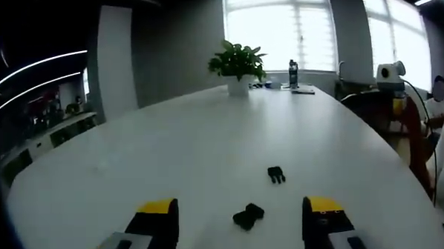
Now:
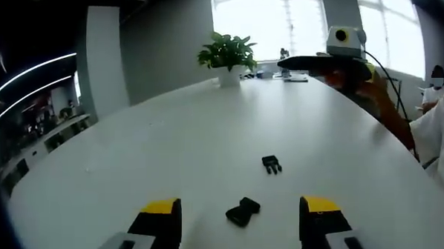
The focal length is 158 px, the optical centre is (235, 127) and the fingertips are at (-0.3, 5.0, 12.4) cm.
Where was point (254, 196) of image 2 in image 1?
[259, 203]
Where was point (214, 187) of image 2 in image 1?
[221, 193]
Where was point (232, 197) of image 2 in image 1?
[237, 204]
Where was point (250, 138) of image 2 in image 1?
[256, 148]
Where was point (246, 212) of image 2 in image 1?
[250, 217]
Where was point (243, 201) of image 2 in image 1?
[248, 206]
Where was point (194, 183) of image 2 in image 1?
[201, 188]
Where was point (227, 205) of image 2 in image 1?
[233, 210]
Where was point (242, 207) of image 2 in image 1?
[247, 212]
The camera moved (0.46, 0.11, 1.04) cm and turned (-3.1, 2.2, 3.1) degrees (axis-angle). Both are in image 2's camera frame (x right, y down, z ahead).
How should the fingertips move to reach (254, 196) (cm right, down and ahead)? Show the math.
In image 1: (259, 203)
Lens distortion: small
Corrected for the turn = (259, 203) rotated by (3.1, -2.2, -3.1) degrees = (256, 191)
Disparity in y = 191 - 196 = -5 px, too small to triangulate
Estimated depth ≈ 15.7 cm
Right of the camera ≈ 2.0 cm
Down from the camera ≈ 7.5 cm
Offset = (right, down, depth) - fingertips = (2.0, 7.5, 15.7) - (-0.3, 5.0, 12.4) = (2.3, 2.5, 3.3) cm
If I closed now, would that point be between the fingertips? no
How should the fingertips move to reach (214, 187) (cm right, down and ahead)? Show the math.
In image 1: (221, 193)
Lens distortion: small
Corrected for the turn = (221, 193) rotated by (3.1, -2.2, -3.1) degrees = (219, 184)
Disparity in x = 219 - 214 = 5 px, too small to triangulate
Estimated depth ≈ 17.7 cm
Right of the camera ≈ -2.5 cm
Down from the camera ≈ 7.2 cm
Offset = (right, down, depth) - fingertips = (-2.5, 7.2, 17.7) - (-0.3, 5.0, 12.4) = (-2.2, 2.2, 5.3) cm
If I closed now, would that point be between the fingertips? no
